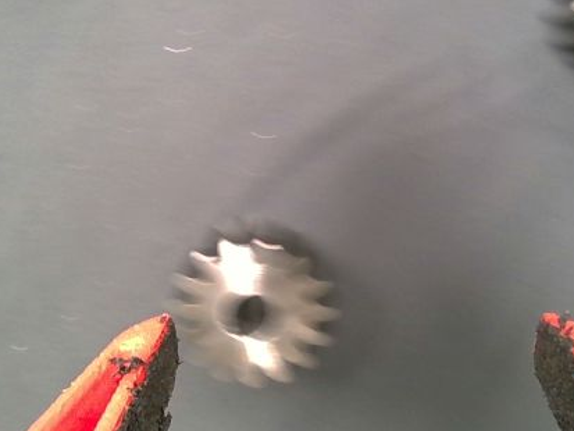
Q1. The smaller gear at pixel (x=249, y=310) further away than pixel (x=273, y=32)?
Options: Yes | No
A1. Yes

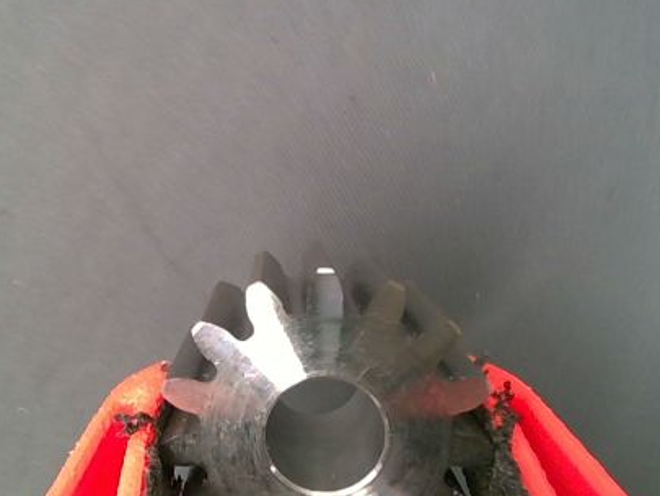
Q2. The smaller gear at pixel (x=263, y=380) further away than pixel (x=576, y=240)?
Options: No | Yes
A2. No

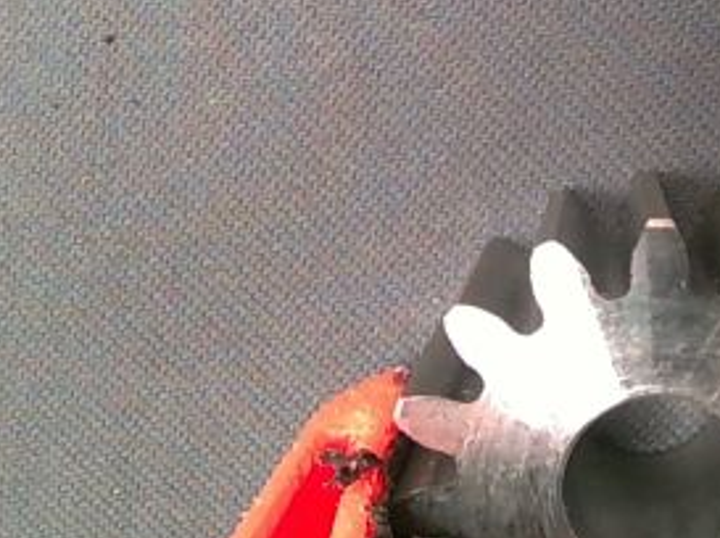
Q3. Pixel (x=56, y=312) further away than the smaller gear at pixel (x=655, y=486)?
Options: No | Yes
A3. Yes

